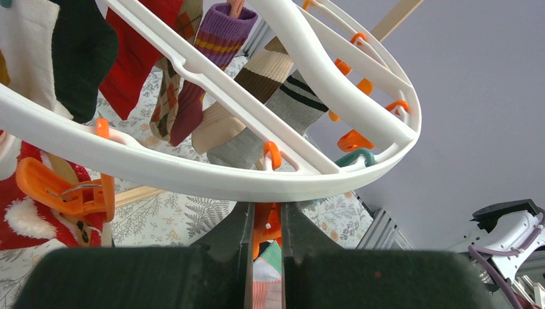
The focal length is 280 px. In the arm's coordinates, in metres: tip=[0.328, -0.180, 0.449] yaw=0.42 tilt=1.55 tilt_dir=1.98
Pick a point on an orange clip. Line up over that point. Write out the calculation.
Orange clip: pixel (265, 226)
Going straight down, the gripper lands at: (269, 192)
Gap right in the picture ≈ -0.005 m
Gap up in the picture ≈ -0.023 m
Picture right, in the arm's axes = (cos(yaw), sin(yaw)) = (cos(0.42), sin(0.42)) = (0.913, 0.408)
Picture up, in the arm's axes = (-sin(yaw), cos(yaw)) = (-0.408, 0.913)
Move = gap right × picture right + gap up × picture up = -0.005 × (0.913, 0.408) + (-0.023) × (-0.408, 0.913) = (0.005, -0.023) m
Goal = tip + move = (0.328, -0.180) + (0.005, -0.023) = (0.333, -0.203) m
Distance to move = √(0.005² + (-0.023)²) = 0.024 m
Lined up to begin with (within 0.02 m)? 0.024 ≥ 0.02, so no
